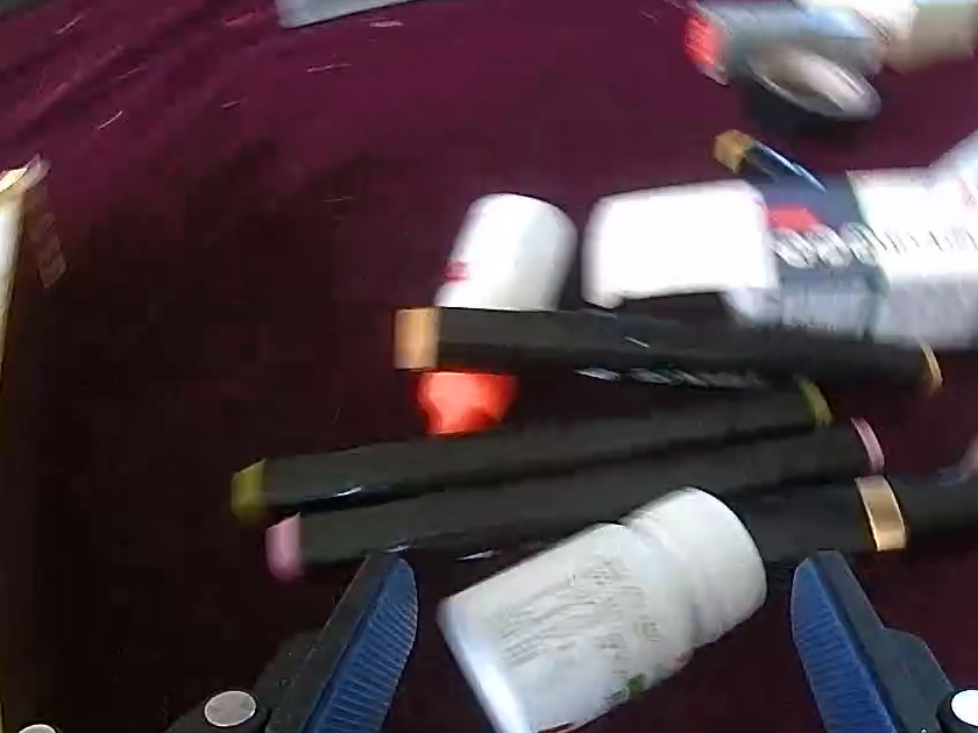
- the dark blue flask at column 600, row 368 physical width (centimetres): Not found.
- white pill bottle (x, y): column 606, row 611
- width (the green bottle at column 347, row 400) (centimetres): No green bottle in this image.
